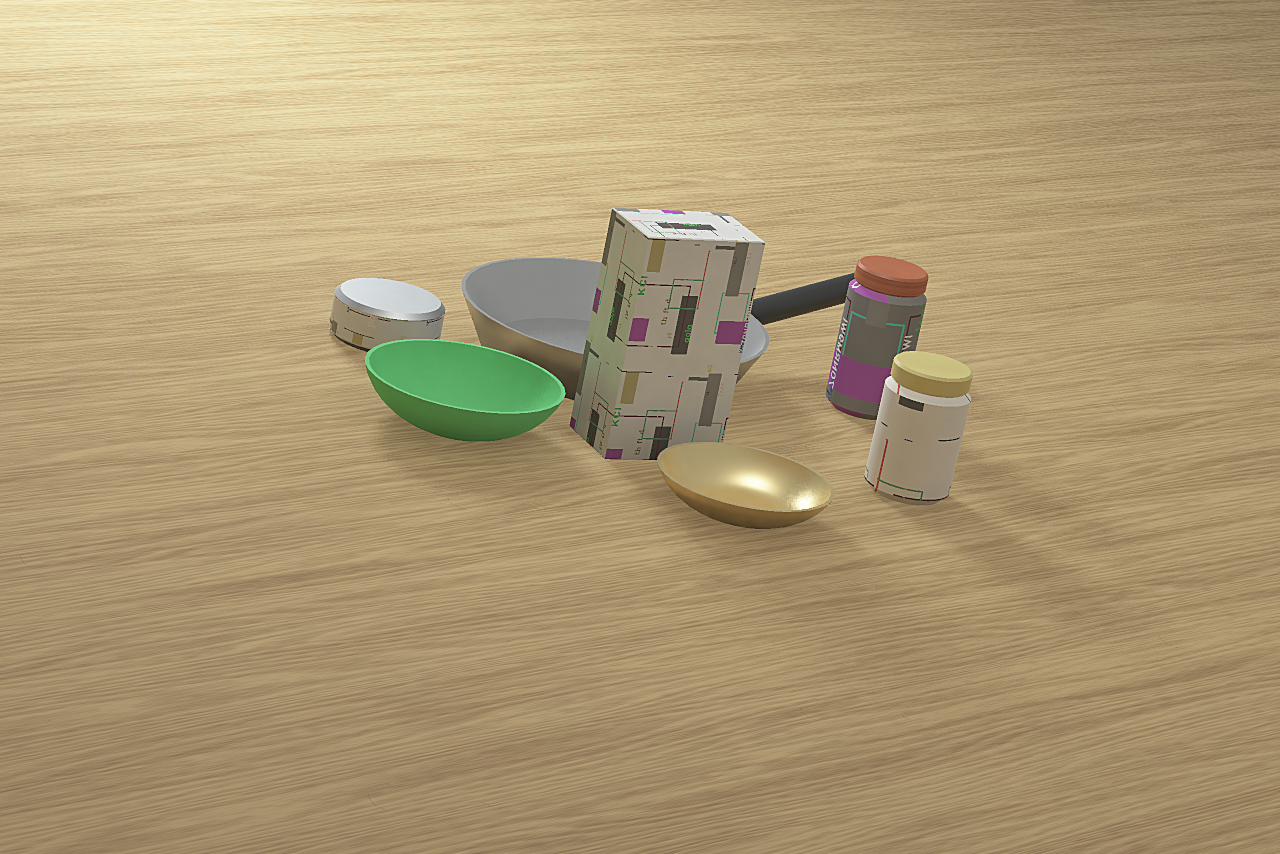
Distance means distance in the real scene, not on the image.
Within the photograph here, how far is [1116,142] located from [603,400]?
4.246 feet

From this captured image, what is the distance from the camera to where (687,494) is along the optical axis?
2835 millimetres

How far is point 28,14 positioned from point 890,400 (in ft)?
3.83

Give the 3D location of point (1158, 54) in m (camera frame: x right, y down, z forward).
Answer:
(0.573, -0.412, 4.512)

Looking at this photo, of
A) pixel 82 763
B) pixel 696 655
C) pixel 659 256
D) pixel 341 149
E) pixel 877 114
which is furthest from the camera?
pixel 877 114

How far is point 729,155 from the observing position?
3.78m

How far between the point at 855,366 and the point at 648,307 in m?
0.27

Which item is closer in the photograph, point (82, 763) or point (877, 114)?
point (82, 763)

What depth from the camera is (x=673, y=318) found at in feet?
9.57

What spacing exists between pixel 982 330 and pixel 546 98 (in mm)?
616

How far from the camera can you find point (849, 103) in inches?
159.23

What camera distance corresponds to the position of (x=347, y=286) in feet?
10.12

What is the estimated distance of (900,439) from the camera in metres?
2.95

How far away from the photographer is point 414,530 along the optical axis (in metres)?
2.73

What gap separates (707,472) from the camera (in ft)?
9.58

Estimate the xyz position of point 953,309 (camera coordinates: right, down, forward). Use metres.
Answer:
(0.265, -0.099, 3.451)

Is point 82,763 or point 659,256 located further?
point 659,256

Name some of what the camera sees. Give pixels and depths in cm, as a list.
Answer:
- box (665, 331): 291.7 cm
- bowl (744, 484): 292.4 cm
